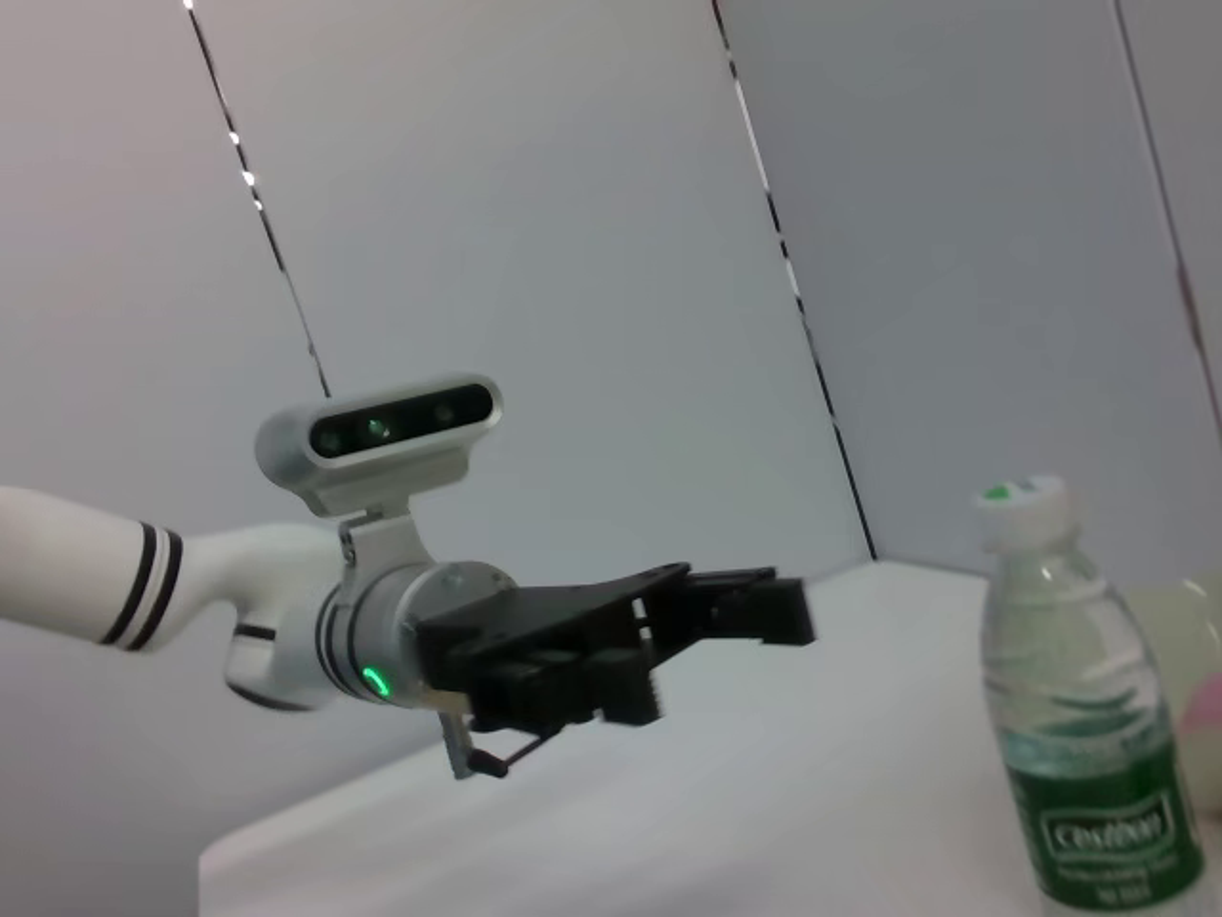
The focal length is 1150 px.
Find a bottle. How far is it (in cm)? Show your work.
Pixel: (1079, 715)
Edges: (996, 729), (1159, 684)
Span in the image = sqrt((1159 - 996)**2 + (729 - 684)**2) = 169 px
Actual span ~ 5.6 cm
Distance from the camera = focal length * actual span / span in the image = 1150 * 5.6 / 169 = 38.1 cm
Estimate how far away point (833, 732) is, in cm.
68.9
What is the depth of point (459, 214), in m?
0.902
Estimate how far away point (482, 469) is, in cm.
91.9
